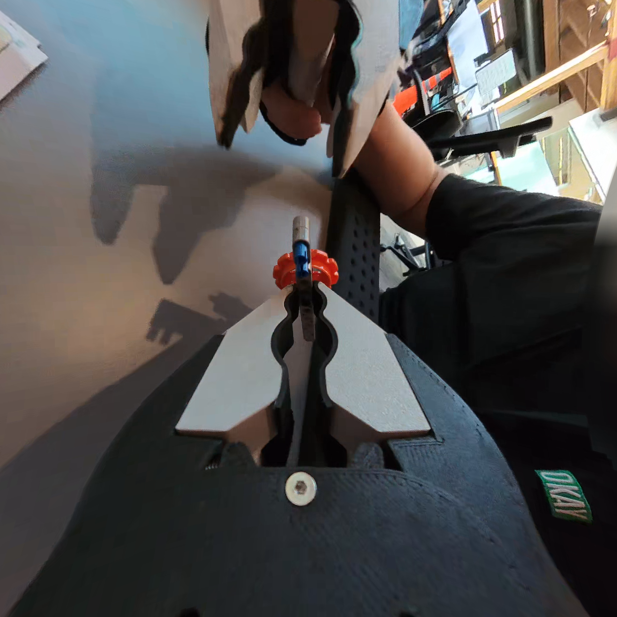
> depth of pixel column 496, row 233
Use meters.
Depth: 0.32 m.
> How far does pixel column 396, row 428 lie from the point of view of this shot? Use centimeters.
Somewhere near 6 cm.
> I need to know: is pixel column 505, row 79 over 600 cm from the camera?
Nope.
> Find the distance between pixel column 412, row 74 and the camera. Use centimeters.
The depth is 116 cm.
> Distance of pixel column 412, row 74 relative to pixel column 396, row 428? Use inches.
Roughly 63 in in a straight line.
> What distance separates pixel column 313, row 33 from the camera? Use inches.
It's 5 in away.
